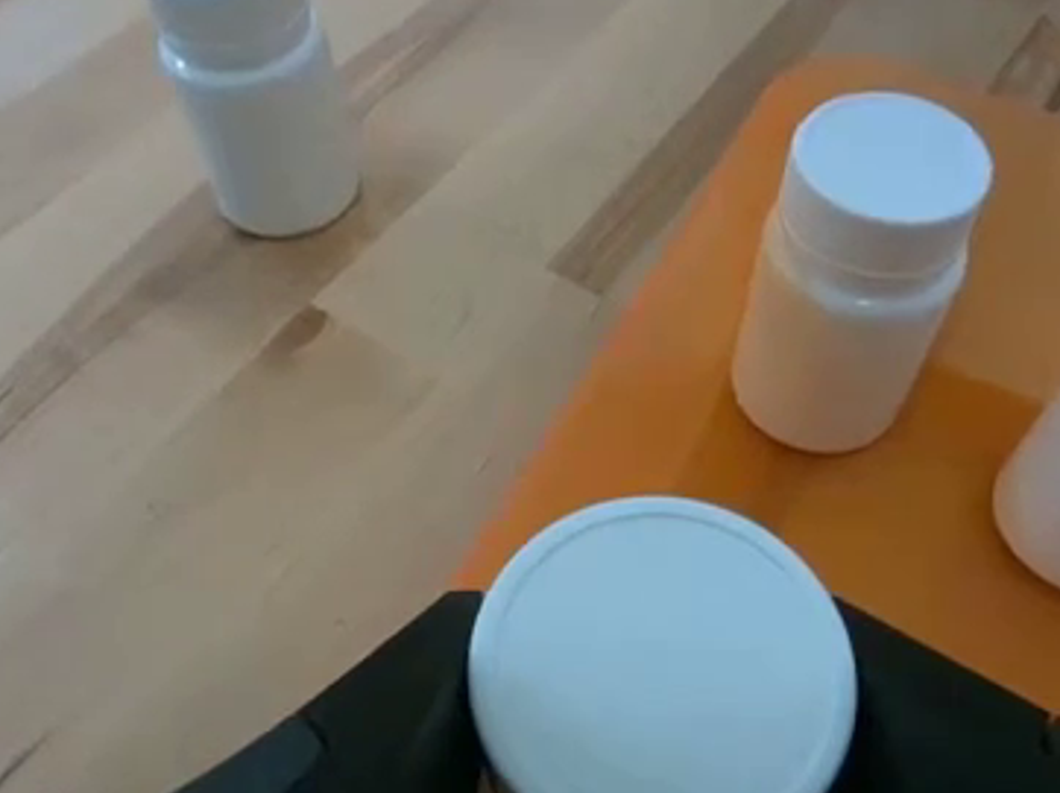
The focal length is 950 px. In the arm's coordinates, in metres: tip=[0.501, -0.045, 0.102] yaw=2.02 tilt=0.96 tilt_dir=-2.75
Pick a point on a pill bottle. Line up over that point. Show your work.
Pill bottle: at (660, 703)
Spot straight below the gripper: (646, 636)
Gap right in the image: about -0.003 m
Gap up in the image: about -0.015 m
Image right, in the arm's axes = (cos(yaw), sin(yaw)) = (cos(2.02), sin(2.02)) = (-0.434, 0.901)
Image up, in the arm's axes = (-sin(yaw), cos(yaw)) = (-0.901, -0.434)
Move = gap right * image right + gap up * image up = -0.003 * (-0.434, 0.901) + (-0.015) * (-0.901, -0.434) = (0.015, 0.004) m
New position = tip + move = (0.501, -0.045) + (0.015, 0.004) = (0.516, -0.041) m
Length of the move = sqrt(0.015^2 + 0.004^2) = 0.016 m
Lined up before moving (within 0.02 m)? 0.016 < 0.02, so yes
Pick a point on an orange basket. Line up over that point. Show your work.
Orange basket: at (622, 437)
Spot straight below the gripper: (646, 636)
Gap right in the image: about 0.010 m (measured parallel to the ground, though from here the point appears left of the landing spot)
Gap up in the image: about 0.090 m
Image right, in the arm's axes = (cos(yaw), sin(yaw)) = (cos(2.02), sin(2.02)) = (-0.434, 0.901)
Image up, in the arm's axes = (-sin(yaw), cos(yaw)) = (-0.901, -0.434)
Move = gap right * image right + gap up * image up = 0.010 * (-0.434, 0.901) + 0.090 * (-0.901, -0.434) = (-0.085, -0.030) m
New position = tip + move = (0.501, -0.045) + (-0.085, -0.030) = (0.416, -0.075) m
Length of the move = sqrt((-0.085)^2 + (-0.030)^2) = 0.090 m
Lined up before moving (within 0.02 m)? 0.090 >= 0.02, so no
